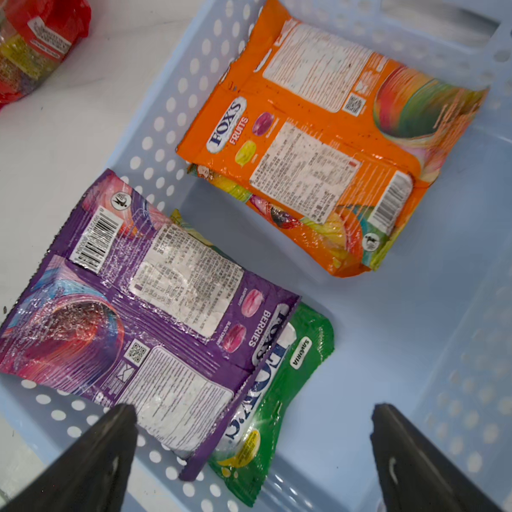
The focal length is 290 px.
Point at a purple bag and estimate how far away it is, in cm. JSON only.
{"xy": [141, 321], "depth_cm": 18.2}
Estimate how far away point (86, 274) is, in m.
0.178
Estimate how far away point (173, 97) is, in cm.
19.8
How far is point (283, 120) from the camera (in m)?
0.200
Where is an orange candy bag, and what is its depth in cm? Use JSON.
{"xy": [326, 132], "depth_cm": 19.4}
